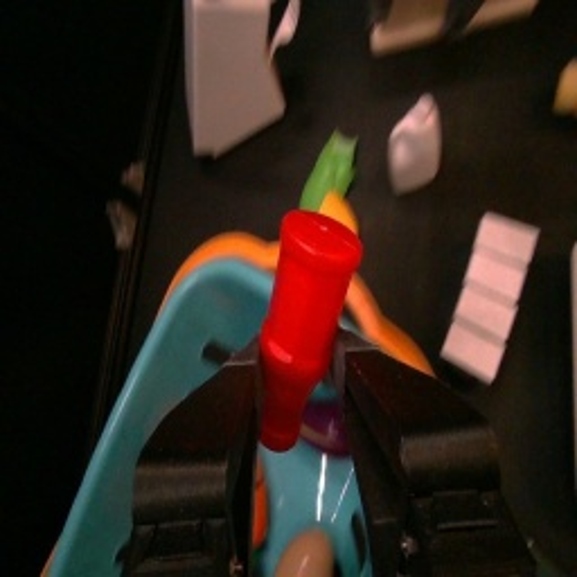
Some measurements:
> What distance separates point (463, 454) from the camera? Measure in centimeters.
7.1
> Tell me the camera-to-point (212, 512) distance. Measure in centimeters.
6.9
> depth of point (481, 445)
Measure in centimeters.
7.2
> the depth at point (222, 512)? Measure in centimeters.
6.9
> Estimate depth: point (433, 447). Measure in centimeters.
7.2
